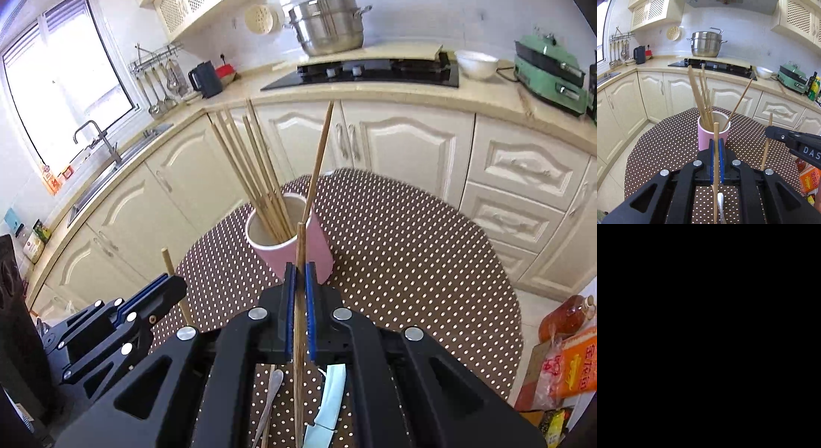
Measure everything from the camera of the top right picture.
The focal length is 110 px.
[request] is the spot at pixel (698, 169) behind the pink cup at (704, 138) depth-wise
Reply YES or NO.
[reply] NO
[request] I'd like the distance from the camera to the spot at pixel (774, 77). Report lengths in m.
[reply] approx. 0.928m
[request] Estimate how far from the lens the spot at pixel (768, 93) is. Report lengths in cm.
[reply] approx. 64.9cm
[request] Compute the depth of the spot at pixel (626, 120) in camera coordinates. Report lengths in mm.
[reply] approx. 937mm
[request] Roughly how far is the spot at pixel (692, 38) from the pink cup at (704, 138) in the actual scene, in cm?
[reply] approx. 92.2cm
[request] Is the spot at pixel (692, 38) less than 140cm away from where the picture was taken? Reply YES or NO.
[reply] YES
